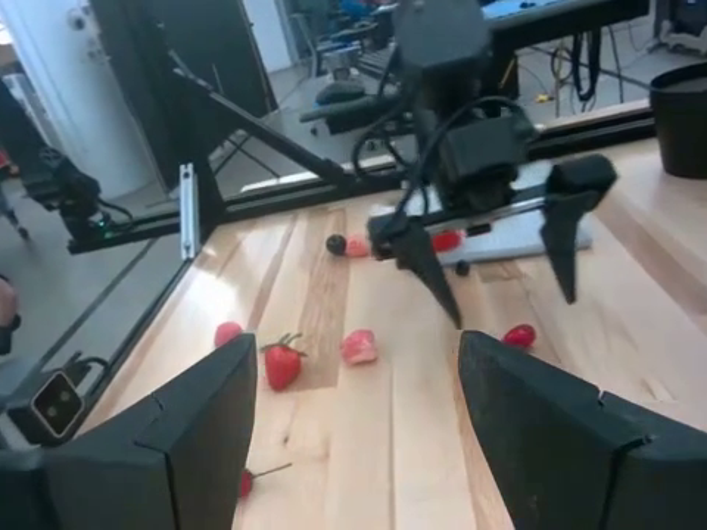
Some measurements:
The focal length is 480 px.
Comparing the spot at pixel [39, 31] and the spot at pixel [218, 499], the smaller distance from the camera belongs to the spot at pixel [218, 499].
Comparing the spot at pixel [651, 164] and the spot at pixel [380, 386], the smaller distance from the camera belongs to the spot at pixel [380, 386].
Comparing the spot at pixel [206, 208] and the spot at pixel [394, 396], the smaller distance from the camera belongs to the spot at pixel [394, 396].
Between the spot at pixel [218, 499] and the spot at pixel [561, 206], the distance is 34.6 centimeters.
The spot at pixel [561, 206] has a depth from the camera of 36.4 centimeters.
